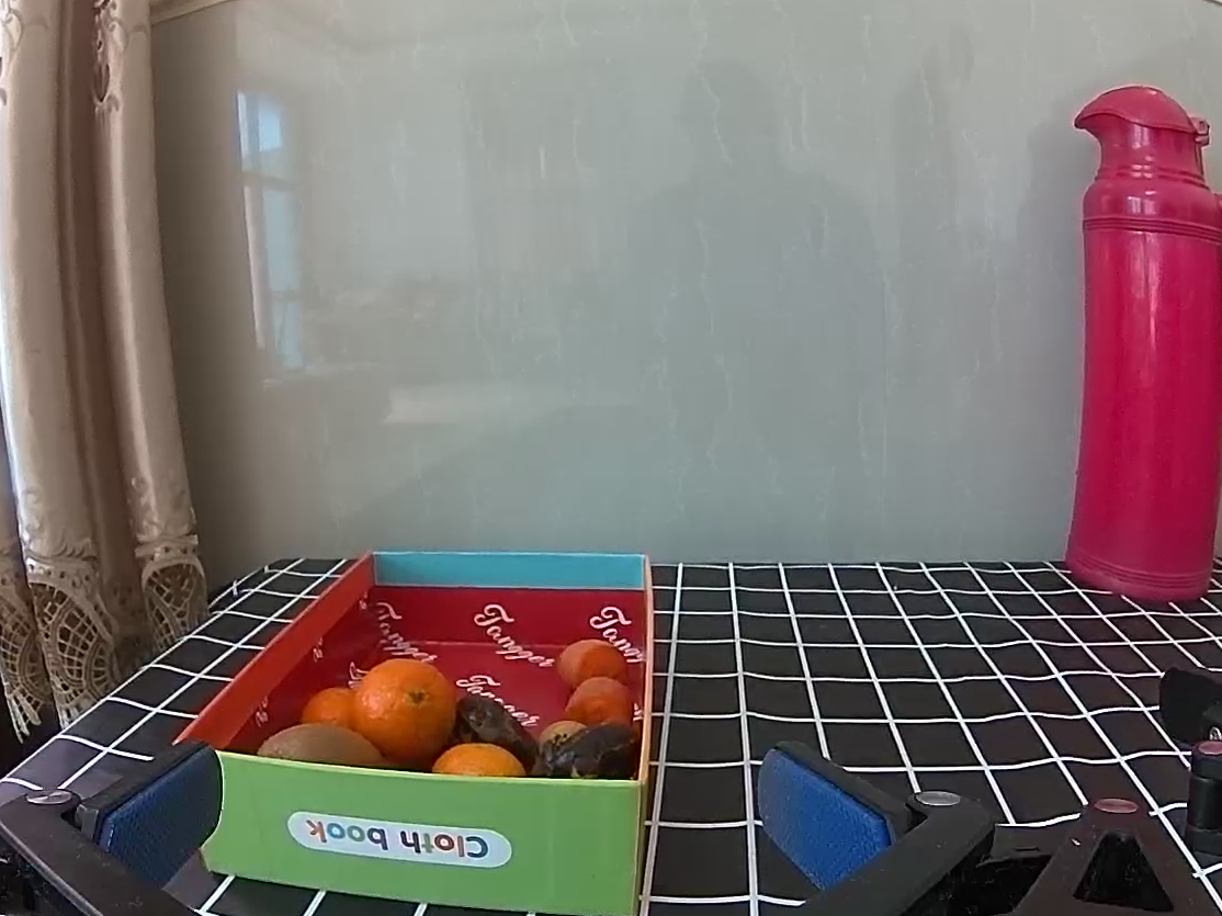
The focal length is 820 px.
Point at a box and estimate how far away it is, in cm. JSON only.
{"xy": [515, 845], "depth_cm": 25.7}
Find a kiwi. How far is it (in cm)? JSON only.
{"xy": [307, 741], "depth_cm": 29.1}
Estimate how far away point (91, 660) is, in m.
0.647
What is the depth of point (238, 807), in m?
0.275
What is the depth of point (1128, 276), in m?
0.438
